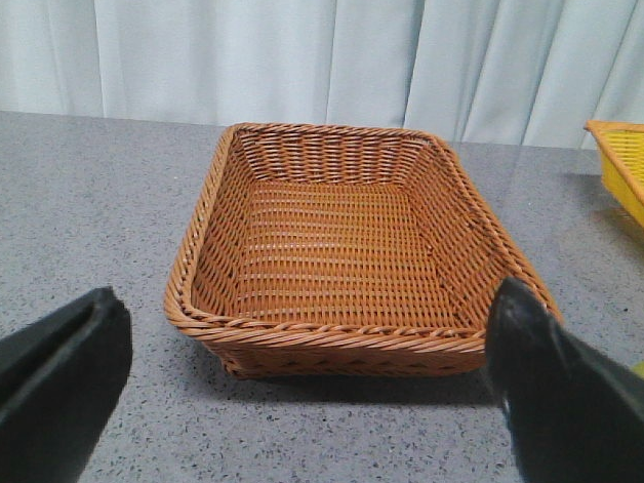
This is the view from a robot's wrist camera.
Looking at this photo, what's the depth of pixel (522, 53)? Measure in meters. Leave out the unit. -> 0.696
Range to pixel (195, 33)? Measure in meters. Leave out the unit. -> 0.657
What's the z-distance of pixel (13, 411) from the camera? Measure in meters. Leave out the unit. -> 0.067
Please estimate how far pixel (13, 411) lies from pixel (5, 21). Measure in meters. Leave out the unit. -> 0.741
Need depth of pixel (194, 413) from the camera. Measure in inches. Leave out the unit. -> 12.1
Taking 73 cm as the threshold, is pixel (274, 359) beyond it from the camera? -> No.
